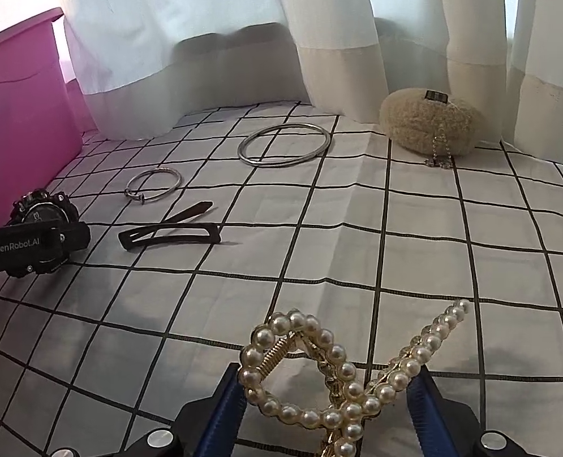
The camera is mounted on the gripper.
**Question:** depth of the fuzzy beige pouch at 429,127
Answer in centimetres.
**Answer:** 21.3 centimetres

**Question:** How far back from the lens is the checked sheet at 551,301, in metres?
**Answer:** 0.128 metres

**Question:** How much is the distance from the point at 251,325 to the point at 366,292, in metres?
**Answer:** 0.054 metres

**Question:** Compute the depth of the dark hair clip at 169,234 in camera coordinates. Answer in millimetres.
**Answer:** 211 millimetres

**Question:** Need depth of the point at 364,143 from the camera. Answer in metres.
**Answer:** 0.253 metres

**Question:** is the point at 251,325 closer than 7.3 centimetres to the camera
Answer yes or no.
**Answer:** no

